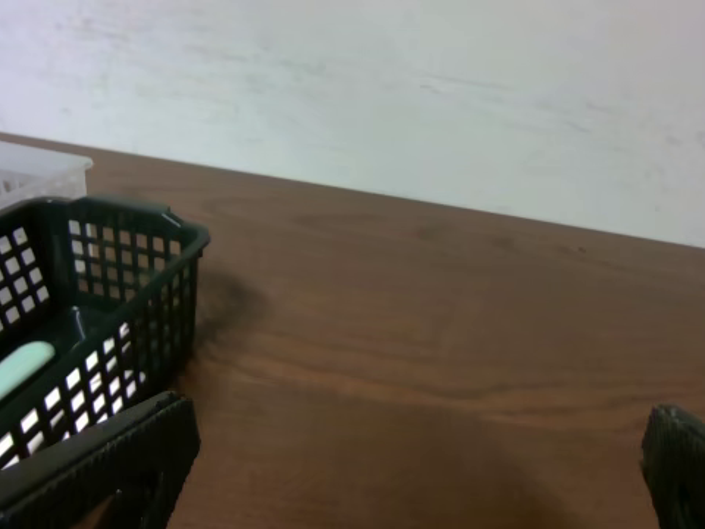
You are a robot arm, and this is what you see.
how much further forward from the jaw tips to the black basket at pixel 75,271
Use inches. The black basket at pixel 75,271: 9.1 in.
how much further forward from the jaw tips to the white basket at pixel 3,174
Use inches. The white basket at pixel 3,174: 11.4 in.
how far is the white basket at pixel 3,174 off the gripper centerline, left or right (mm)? Approximately 324 mm to the left.
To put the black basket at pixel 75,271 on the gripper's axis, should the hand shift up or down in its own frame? Shift down.
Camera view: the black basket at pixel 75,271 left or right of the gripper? I'd say left.
